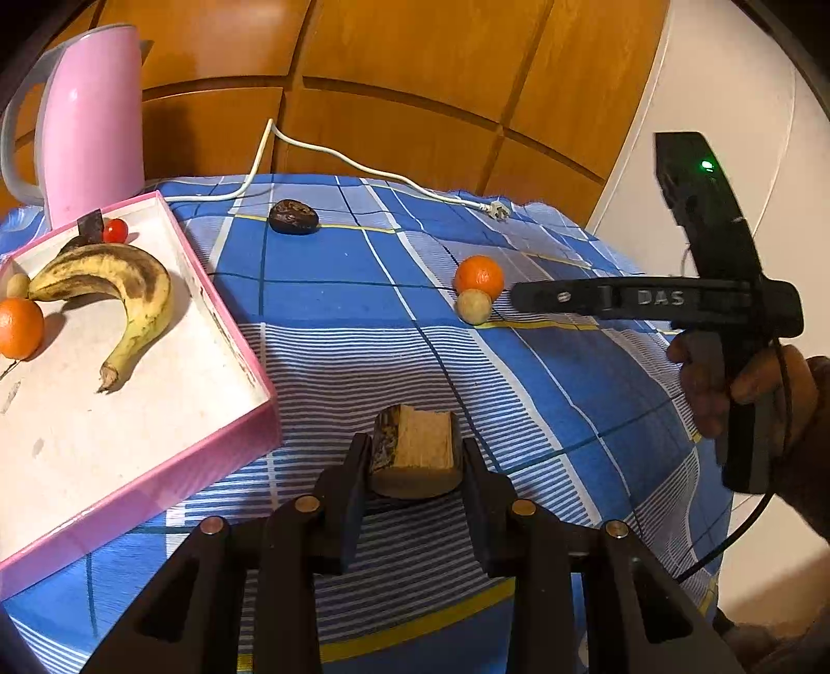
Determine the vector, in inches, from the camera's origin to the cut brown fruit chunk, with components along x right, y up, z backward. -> [0.0, -1.1, -3.9]
